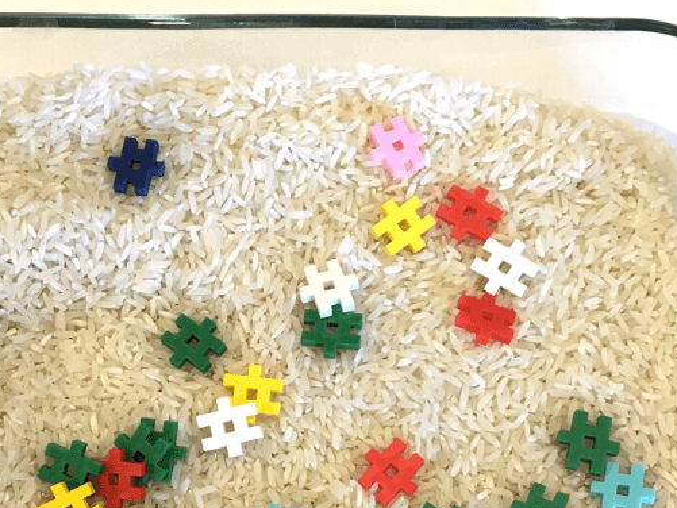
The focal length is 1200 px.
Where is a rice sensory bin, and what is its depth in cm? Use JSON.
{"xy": [257, 407], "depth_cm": 39.1}
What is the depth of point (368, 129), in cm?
41.4
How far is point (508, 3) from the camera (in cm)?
45.5
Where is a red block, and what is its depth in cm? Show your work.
Location: (391, 477)
Opposite edges: (366, 489), (412, 454)
Size in pixels = √((412 − 366)² + (489 − 454)²) = 58 px
True size ≈ 1.9 cm
Distance = focal length × true size / size in pixels = 1200 × 1.9 / 58 = 39.3 cm
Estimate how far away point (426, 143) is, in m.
0.41
